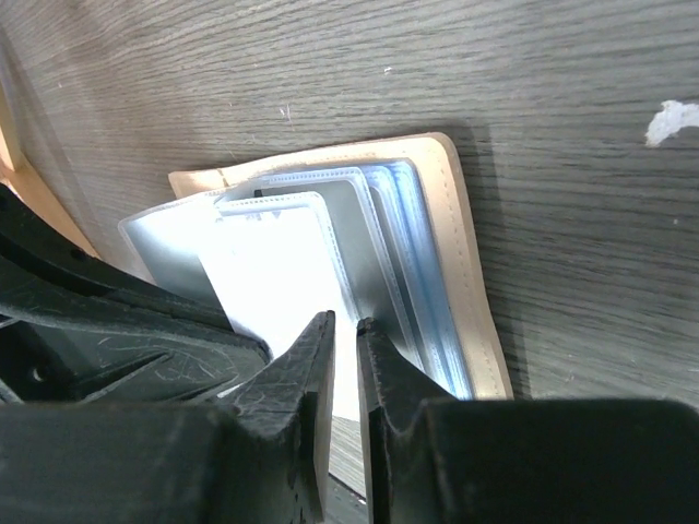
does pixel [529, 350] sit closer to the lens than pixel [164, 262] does yes
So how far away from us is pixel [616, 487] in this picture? 3 cm
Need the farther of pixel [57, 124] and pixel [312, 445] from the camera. pixel [57, 124]
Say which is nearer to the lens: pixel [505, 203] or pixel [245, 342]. pixel [505, 203]
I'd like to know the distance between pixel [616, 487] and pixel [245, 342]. 16 cm
